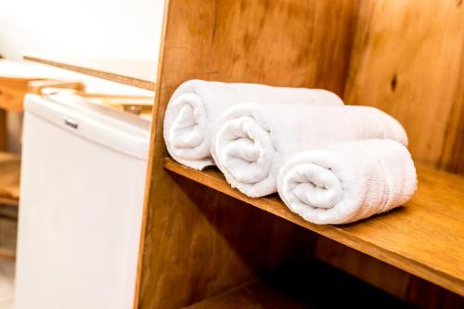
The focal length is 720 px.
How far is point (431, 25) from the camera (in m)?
1.56
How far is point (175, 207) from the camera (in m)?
1.38
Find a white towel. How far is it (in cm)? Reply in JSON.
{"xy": [288, 136], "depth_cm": 113.3}
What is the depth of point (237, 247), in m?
1.53
